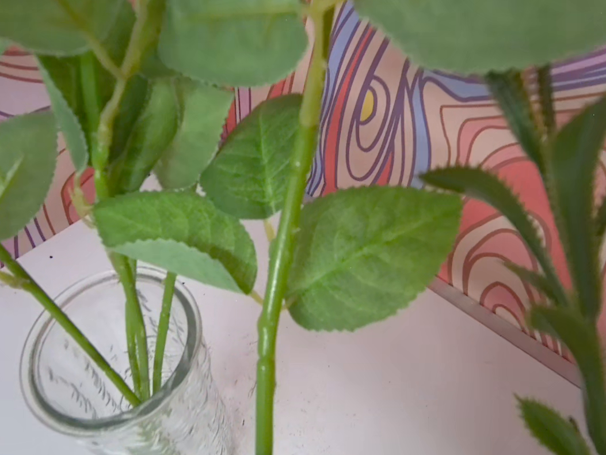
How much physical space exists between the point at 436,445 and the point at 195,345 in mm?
262

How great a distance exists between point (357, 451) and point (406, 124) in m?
0.30

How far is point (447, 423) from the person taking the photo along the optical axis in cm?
34.1

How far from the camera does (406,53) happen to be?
7.6 centimetres

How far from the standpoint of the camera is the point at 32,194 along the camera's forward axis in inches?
5.73

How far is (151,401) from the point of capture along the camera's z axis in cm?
14.7

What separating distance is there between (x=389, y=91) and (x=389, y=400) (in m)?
0.28

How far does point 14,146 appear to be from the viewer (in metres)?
0.14

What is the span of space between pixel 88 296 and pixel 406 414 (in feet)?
0.93

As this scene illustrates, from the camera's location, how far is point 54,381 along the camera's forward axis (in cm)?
16.8

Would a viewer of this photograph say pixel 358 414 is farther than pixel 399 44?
Yes

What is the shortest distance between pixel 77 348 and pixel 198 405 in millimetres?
69

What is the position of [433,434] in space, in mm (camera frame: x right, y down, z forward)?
(112, 170, 334)

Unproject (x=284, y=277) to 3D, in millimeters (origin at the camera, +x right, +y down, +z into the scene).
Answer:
(-5, 12, 95)

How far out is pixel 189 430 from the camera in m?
0.19

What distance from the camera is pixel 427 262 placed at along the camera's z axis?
97mm

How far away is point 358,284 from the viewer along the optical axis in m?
0.10

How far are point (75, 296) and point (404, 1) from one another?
0.19 meters

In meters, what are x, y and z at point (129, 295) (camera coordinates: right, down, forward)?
(-0.079, 0.029, 0.167)
